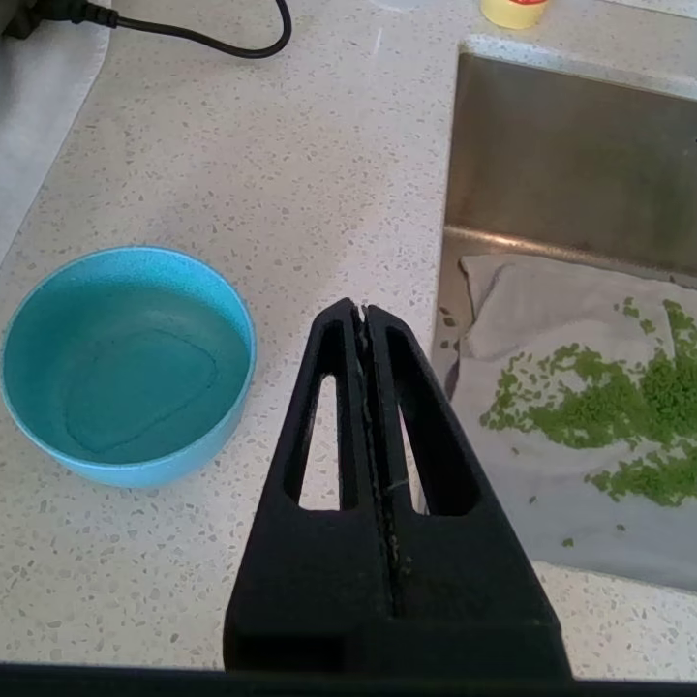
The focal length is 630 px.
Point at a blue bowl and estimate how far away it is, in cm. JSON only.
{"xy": [129, 345], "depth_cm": 32.0}
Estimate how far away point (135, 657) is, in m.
0.275
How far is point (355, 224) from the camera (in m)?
0.385
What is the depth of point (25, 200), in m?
0.374
